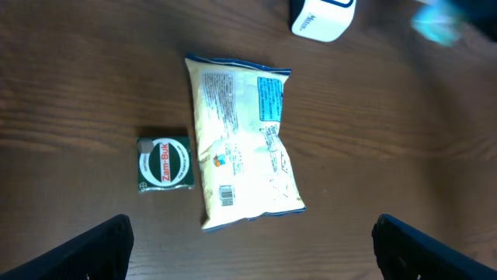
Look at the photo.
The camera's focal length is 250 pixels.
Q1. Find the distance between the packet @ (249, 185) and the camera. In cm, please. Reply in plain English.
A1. The distance from the camera to the packet @ (249, 185) is 30.3 centimetres.

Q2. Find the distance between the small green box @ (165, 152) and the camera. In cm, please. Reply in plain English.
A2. The distance from the camera to the small green box @ (165, 152) is 29.5 centimetres.

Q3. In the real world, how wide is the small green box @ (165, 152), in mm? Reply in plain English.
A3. To fit around the small green box @ (165, 152), the fingers should spread 59 millimetres.

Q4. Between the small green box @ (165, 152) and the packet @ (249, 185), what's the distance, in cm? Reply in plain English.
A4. The distance separating the small green box @ (165, 152) and the packet @ (249, 185) is roughly 10.7 centimetres.

